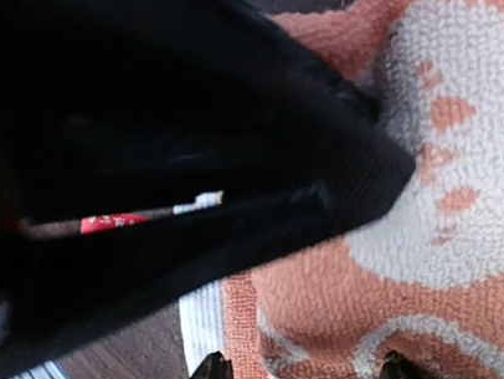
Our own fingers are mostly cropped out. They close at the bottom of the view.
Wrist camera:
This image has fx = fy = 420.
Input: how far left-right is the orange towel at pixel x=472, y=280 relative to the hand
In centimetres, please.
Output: right: 2.8
